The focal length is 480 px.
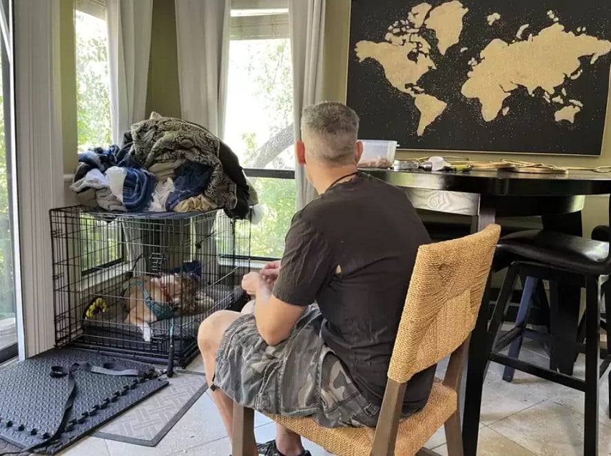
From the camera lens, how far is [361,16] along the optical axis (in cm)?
292

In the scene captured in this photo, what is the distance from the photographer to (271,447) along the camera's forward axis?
160 centimetres

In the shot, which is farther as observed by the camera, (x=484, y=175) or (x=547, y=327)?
(x=547, y=327)

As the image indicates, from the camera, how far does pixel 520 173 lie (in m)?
1.70

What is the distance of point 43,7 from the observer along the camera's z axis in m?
2.22

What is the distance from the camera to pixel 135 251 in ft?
9.29

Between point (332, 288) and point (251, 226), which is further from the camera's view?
point (251, 226)

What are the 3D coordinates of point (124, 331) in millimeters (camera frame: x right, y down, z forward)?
(-958, 548, 2557)

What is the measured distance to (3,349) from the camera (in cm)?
232

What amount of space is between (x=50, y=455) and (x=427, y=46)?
106 inches

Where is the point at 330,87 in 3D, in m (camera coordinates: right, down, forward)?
(0.16, -0.89, 3.08)

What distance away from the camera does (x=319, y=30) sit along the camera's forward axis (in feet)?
9.50

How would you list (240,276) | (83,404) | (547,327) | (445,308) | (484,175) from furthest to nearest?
(240,276)
(547,327)
(83,404)
(484,175)
(445,308)

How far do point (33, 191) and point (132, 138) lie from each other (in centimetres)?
55

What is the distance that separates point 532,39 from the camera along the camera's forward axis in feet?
8.72

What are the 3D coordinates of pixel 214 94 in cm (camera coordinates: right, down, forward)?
(-58, -86, 310)

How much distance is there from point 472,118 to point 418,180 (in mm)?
1482

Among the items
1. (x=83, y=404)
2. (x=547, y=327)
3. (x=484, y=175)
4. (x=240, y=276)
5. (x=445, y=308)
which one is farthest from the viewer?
(x=240, y=276)

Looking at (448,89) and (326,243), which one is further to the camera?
(448,89)

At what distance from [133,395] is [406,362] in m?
1.46

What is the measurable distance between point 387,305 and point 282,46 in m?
2.49

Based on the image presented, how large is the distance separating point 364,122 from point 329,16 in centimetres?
70

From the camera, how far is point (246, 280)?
138 cm
